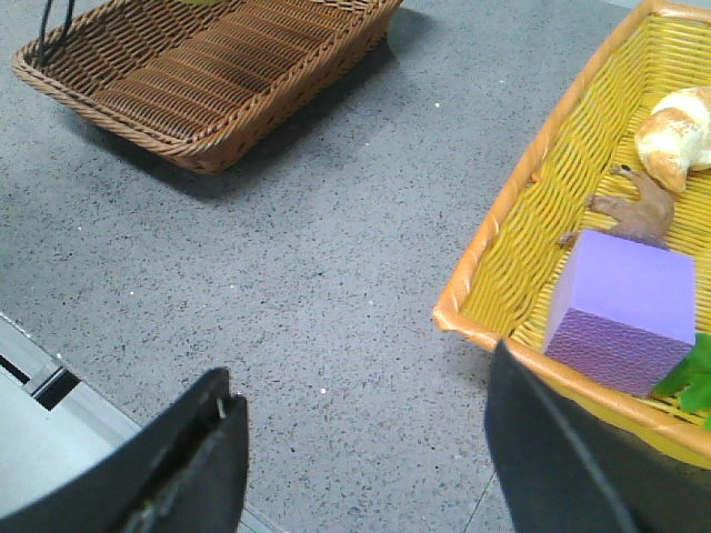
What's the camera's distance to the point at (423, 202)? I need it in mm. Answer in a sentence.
The distance from the camera to the point at (423, 202) is 440 mm.

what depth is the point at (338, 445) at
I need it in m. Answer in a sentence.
Looking through the camera, the point at (338, 445) is about 0.319 m away.

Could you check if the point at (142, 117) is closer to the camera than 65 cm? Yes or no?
yes

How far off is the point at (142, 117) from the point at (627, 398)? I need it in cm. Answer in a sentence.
The Euclidean distance from the point at (627, 398) to the point at (142, 117) measures 45.1 cm.

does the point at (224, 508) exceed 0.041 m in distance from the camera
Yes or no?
yes

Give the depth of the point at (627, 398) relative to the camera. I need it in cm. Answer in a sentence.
The point at (627, 398) appears at a camera distance of 25.3 cm.

